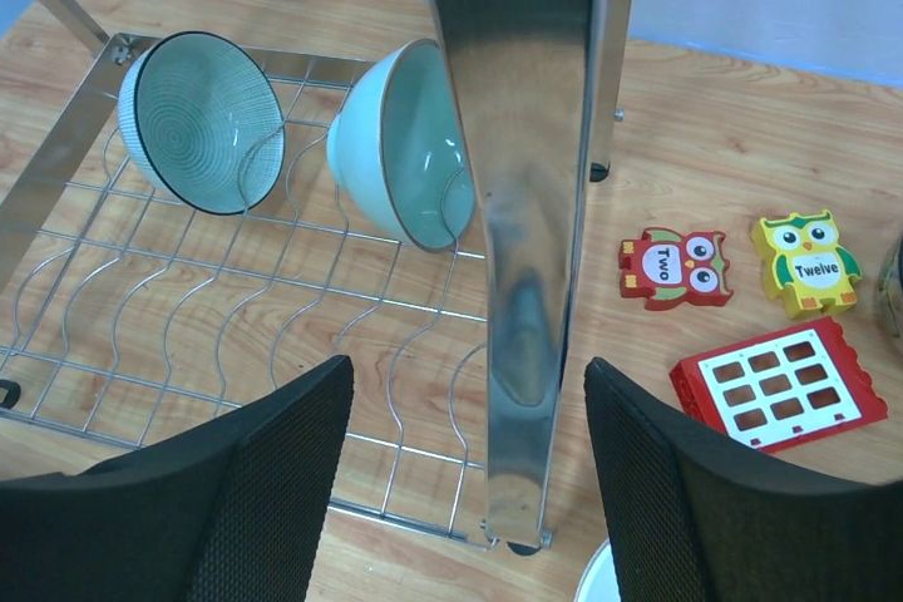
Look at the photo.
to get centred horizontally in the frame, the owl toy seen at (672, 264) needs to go left.
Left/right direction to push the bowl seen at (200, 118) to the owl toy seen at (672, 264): right.
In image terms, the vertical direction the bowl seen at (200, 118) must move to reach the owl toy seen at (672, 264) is down.
